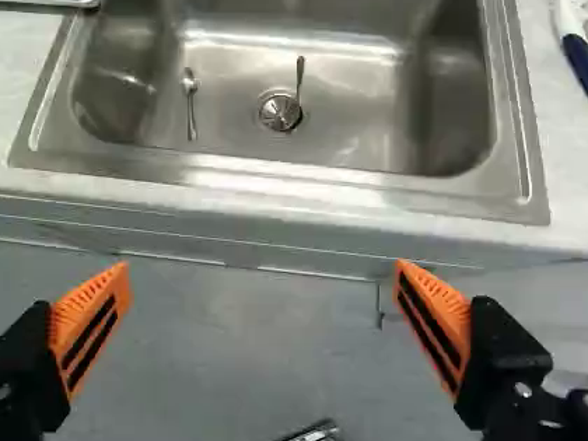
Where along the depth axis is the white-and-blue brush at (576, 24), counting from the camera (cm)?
45.0 cm
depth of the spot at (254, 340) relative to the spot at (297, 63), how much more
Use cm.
50.2 cm
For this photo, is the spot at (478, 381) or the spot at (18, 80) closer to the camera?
The spot at (478, 381)
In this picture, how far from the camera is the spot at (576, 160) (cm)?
42.4 cm
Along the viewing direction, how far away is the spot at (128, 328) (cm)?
113.2 cm
